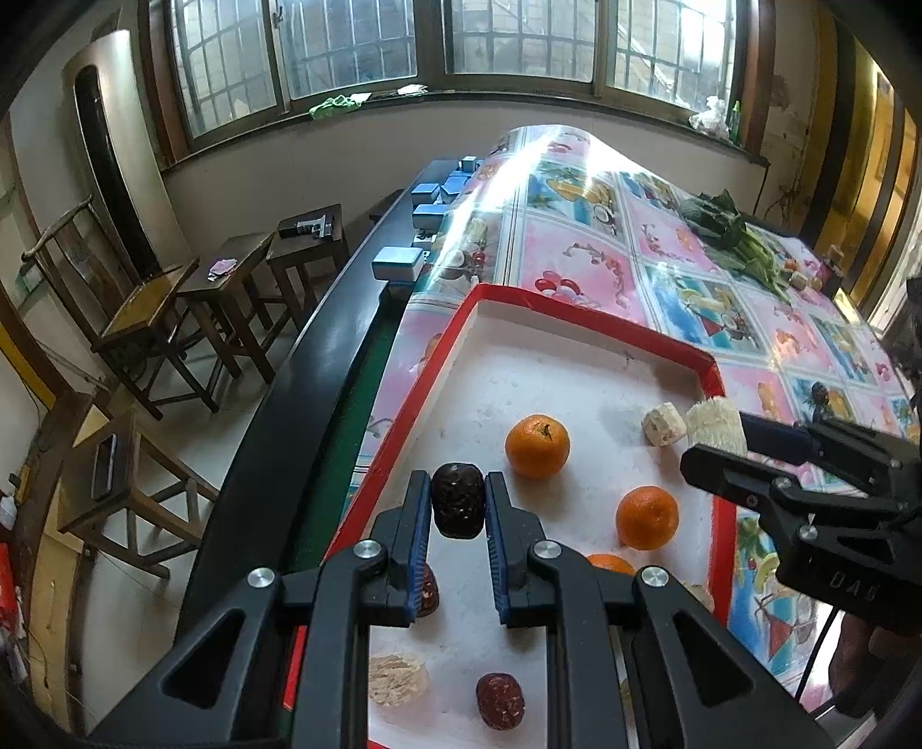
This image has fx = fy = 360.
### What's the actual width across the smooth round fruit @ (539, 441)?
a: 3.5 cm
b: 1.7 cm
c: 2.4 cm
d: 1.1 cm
a

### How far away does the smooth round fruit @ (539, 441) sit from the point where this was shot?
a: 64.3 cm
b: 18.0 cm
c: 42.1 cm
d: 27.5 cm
b

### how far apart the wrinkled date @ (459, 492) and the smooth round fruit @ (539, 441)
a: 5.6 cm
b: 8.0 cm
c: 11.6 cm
b

